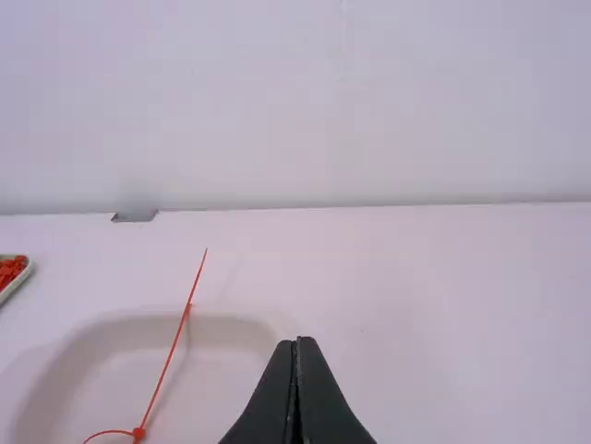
closer: pixel column 45, row 272 or pixel column 457, row 133 = pixel column 45, row 272
d_depth(pixel column 157, row 74, pixel column 318, row 329) (m) = 0.13
camera range to pixel column 505, row 197 (m) = 0.61
estimated depth of pixel column 552, row 110 (m) = 0.54
pixel column 90, row 67 depth value (m) = 0.49
dist pixel column 157, row 74 to pixel column 457, row 133 (m) = 0.45
